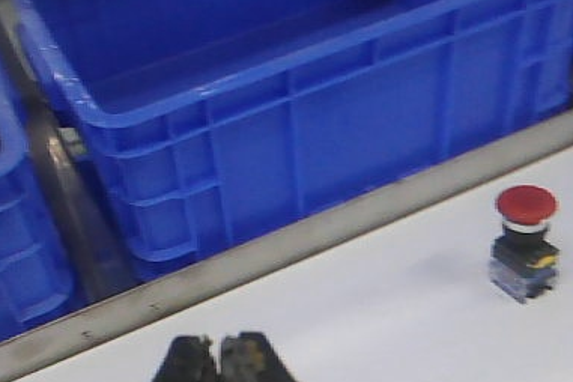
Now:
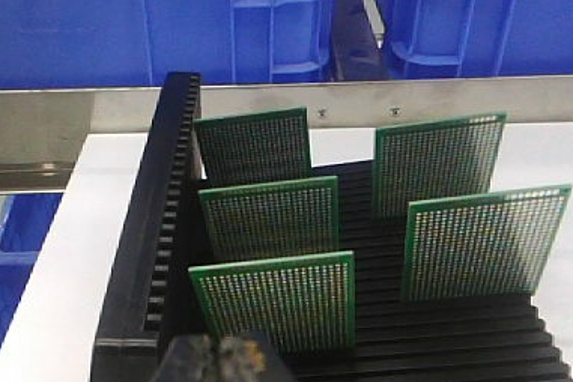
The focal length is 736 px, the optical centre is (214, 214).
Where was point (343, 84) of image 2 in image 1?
[96, 306]
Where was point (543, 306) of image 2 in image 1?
out of view
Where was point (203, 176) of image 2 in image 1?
out of view
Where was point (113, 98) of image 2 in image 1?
out of view
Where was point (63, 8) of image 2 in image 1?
out of view
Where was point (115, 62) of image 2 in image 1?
out of view
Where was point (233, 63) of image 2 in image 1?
out of view
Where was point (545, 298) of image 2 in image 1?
out of view
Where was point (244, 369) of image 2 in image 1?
on the gripper
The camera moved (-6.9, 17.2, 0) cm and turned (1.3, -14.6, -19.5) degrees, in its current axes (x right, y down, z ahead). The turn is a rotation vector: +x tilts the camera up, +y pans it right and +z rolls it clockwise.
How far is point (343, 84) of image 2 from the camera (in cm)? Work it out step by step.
Same point in image 1: (96, 306)
Lens distortion: small
Without the rotation = (96, 306) rotated by (-1.3, 14.6, 19.5) degrees = (255, 309)
Parallax in y = 309 - 84 = 225 px
Pixels from centre = 309 - 214 = 95 px
Depth = (focal length * move down - pixels from centre * move ahead) / parallax = (736 * 17.2 - 95 * 0) / 225 = (12659.2 - 0) / 225 = 12659.2 / 225 = 56.3 cm
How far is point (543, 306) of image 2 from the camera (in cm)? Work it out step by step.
Same point in image 1: out of view, so can't triangulate
Estimated depth: about 38.9 cm
